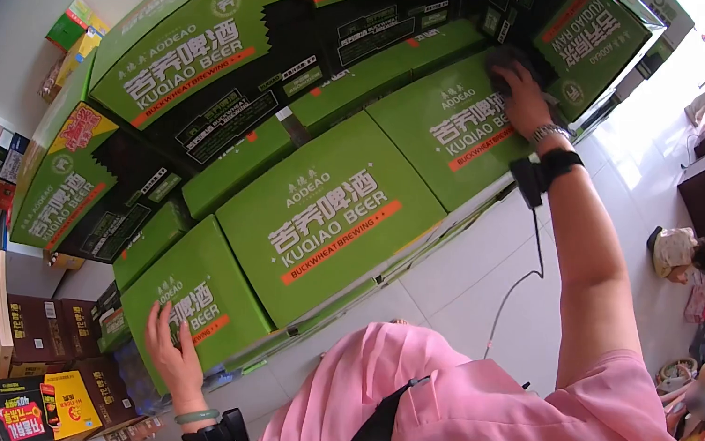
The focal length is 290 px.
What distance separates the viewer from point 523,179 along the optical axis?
344 mm

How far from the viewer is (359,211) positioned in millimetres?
385

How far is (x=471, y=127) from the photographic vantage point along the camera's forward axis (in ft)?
1.324

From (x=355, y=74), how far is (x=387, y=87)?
5.9 cm

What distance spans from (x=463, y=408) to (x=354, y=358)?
8.30 inches

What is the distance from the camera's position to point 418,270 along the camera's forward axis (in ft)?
4.325

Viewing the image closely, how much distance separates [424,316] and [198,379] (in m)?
1.213

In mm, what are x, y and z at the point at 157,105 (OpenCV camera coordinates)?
(-247, -153, 286)

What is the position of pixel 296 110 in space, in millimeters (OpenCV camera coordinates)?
(-91, -181, 442)

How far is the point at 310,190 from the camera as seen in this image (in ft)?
1.317

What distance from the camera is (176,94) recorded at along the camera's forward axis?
0.294 m

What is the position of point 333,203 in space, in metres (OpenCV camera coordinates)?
(-0.026, -0.023, 0.390)

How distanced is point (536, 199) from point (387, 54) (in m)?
0.349

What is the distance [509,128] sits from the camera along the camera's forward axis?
0.397 m

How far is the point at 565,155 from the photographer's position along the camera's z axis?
0.963ft

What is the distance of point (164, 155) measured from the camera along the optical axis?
14.08 inches

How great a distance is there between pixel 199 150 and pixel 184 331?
0.916 feet

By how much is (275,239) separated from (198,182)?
182 mm
